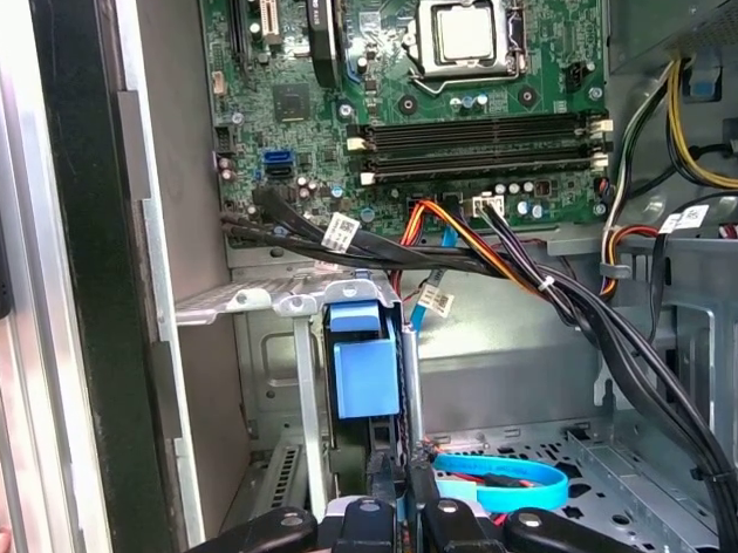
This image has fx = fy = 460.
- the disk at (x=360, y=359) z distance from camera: 0.158 m.
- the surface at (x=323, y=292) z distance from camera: 0.156 m.
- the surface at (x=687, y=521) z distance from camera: 0.219 m.
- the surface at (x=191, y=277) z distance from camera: 0.233 m.
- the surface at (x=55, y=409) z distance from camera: 0.318 m.
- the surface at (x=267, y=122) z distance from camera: 0.284 m.
